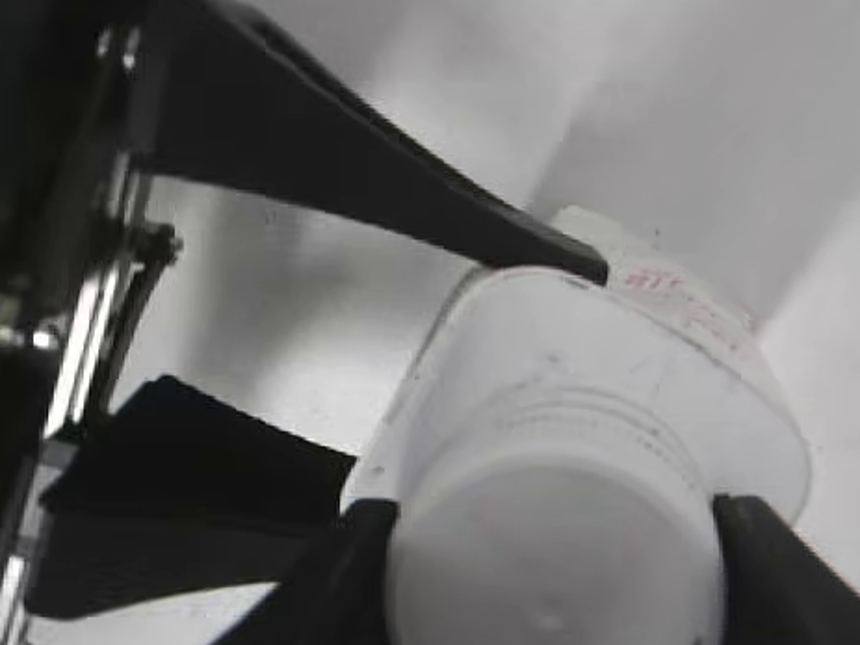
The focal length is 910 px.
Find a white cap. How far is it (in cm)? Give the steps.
Location: (556, 575)
Edge pixels: (390, 574), (721, 574)
Apparent span = 721 - 390 = 331 px
Physical span ≈ 3.7 cm
Distance = focal length × physical span / apparent span = 910 × 3.7 / 331 = 10.2 cm
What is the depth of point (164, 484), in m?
0.146
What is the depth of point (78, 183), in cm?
12.3
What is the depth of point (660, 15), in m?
0.205
